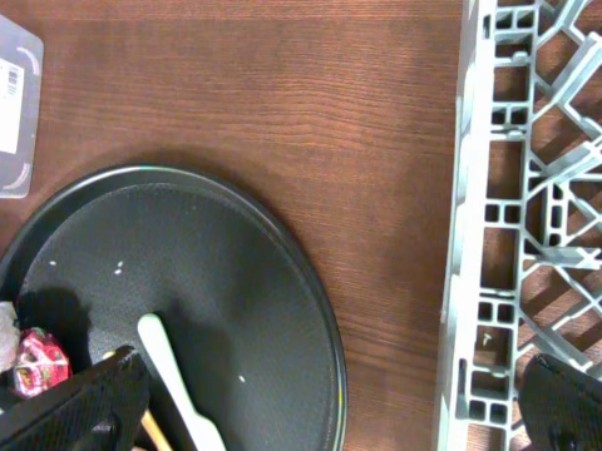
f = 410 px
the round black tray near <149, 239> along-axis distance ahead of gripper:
0.252 m
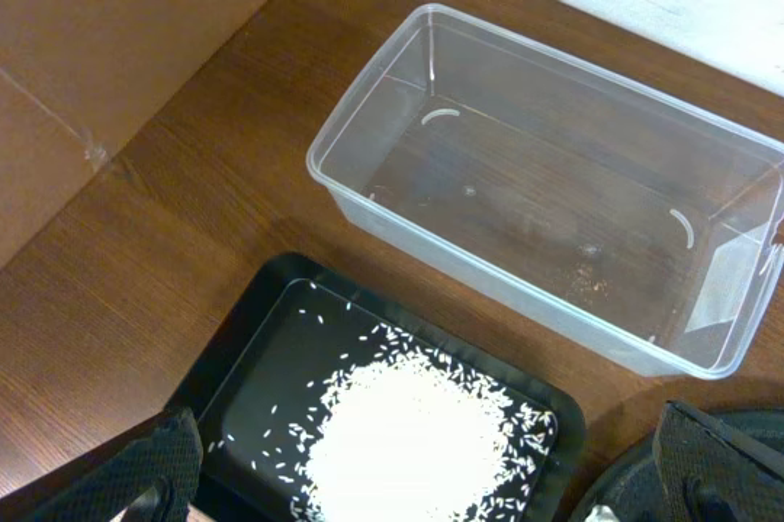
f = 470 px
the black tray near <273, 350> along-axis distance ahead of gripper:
0.245 m
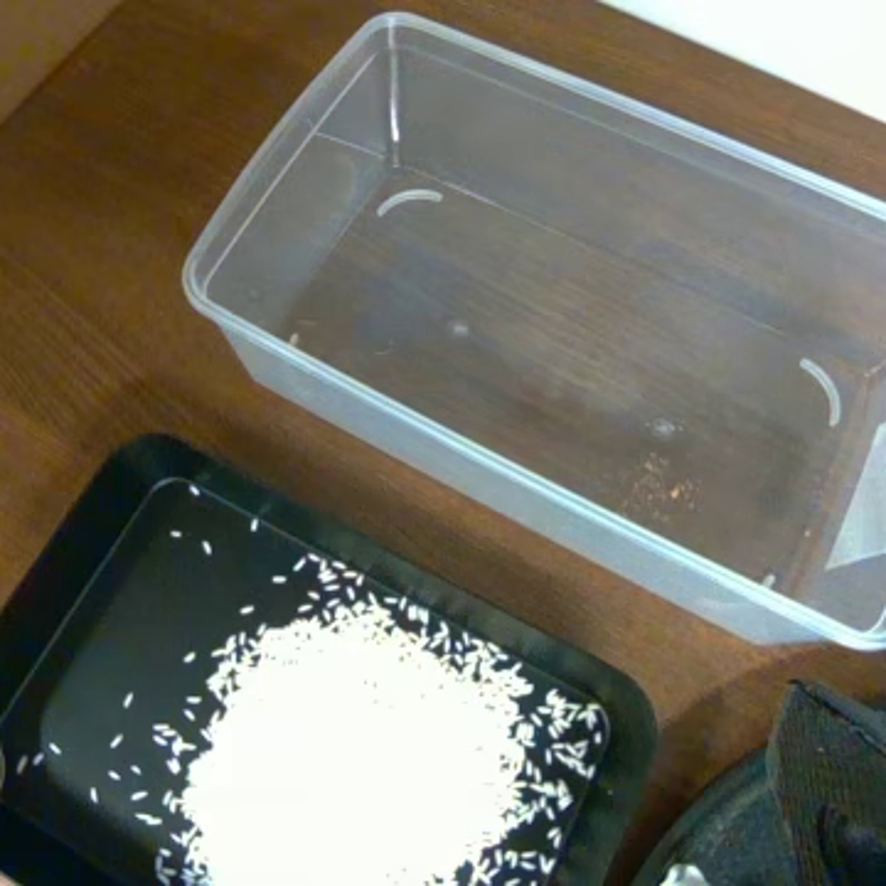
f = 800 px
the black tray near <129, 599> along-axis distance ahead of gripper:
0.244 m
